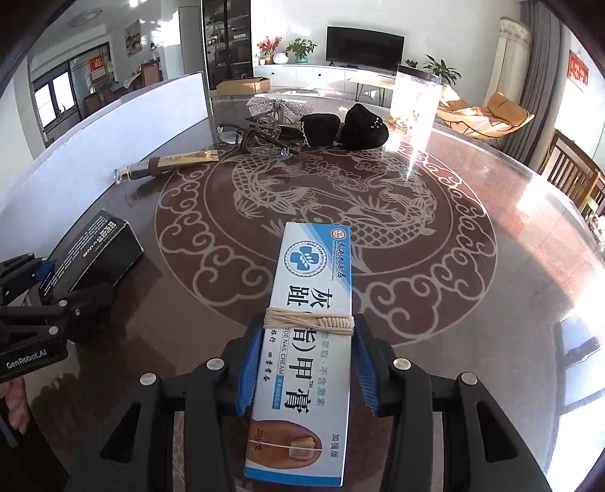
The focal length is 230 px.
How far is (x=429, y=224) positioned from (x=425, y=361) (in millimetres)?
122

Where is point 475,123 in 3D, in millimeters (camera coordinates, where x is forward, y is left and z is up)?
(1112, -1207, 971)

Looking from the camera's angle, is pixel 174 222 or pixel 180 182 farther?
pixel 180 182

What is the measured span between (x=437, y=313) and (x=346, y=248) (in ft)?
0.25

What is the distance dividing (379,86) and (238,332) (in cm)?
269.6

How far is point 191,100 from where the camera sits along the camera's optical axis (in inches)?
12.25

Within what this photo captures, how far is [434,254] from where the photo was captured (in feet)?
0.54

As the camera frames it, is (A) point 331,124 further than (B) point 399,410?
Yes

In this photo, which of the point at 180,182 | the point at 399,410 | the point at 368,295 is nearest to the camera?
the point at 399,410

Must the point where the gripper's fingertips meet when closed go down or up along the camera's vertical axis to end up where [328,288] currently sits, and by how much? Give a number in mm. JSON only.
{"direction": "up", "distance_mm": 22}

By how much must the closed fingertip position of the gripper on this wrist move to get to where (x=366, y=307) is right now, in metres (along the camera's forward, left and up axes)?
(0.009, -0.036, 0.007)

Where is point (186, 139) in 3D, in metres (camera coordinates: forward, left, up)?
(0.305, 0.195, 0.196)

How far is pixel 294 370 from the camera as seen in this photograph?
0.303ft

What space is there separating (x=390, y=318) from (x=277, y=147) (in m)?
0.24

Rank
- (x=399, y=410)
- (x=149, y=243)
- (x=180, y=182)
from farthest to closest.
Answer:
(x=180, y=182) → (x=149, y=243) → (x=399, y=410)

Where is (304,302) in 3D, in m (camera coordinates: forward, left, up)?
(0.111, 0.001, -0.021)

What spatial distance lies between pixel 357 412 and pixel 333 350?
0.138ft

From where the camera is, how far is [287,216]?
186 millimetres

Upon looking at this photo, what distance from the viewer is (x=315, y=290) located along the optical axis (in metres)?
0.12

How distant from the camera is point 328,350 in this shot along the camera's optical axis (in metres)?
0.10

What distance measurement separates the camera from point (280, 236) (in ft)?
0.57

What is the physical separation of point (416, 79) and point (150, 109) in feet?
1.38

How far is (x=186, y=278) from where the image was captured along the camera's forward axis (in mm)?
148

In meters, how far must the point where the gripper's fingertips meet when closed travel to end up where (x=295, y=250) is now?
0.04

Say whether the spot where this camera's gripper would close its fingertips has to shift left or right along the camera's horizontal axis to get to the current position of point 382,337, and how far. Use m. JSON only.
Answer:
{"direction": "right", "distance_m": 0.044}

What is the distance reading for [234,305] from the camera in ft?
0.45

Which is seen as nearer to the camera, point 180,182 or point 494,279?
point 494,279
